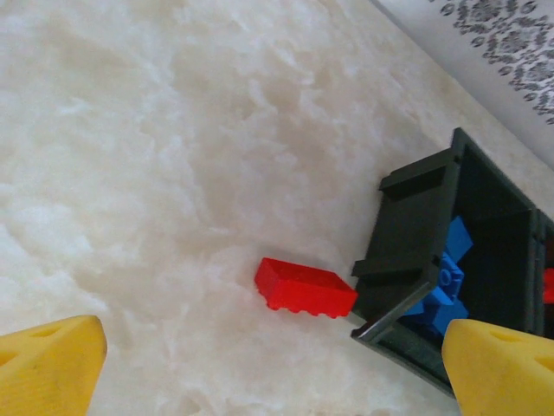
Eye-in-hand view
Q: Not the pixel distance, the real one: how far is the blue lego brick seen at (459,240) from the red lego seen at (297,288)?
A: I'd say 18.5 centimeters.
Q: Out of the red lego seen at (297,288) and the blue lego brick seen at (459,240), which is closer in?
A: The red lego is nearer.
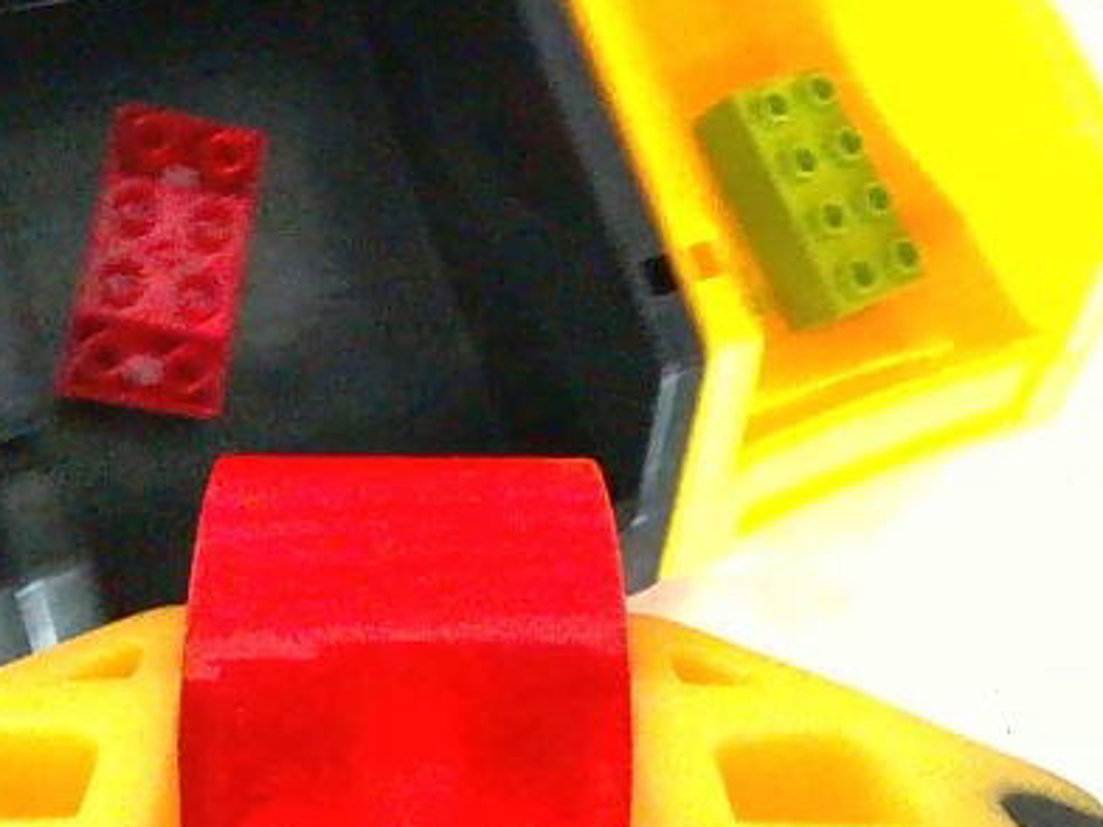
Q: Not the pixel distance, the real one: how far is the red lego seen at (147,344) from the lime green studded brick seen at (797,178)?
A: I'd say 16.7 centimeters.
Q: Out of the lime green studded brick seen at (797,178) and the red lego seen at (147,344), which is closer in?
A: The red lego is nearer.
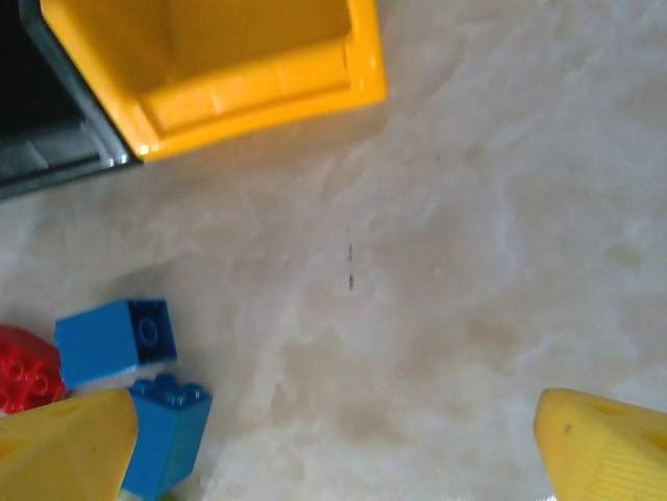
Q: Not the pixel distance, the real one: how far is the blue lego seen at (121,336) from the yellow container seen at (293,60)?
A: I'd say 14.1 centimeters.
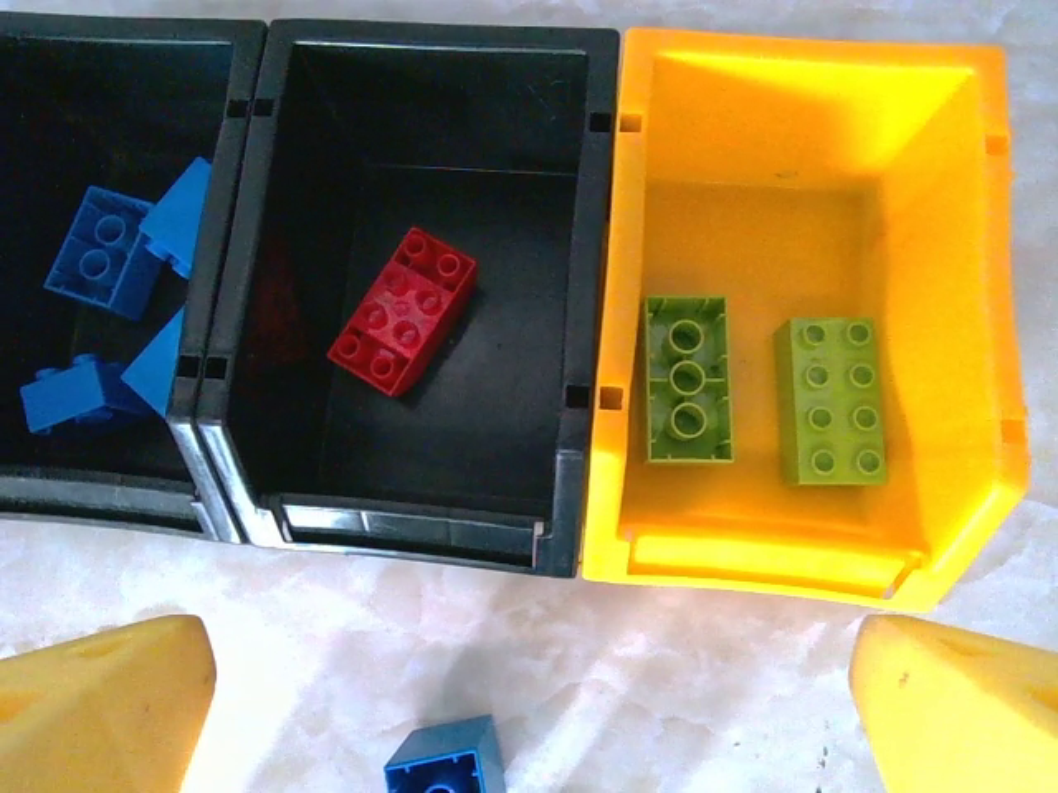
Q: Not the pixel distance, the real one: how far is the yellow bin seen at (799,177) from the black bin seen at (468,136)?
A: I'd say 13.7 centimeters.
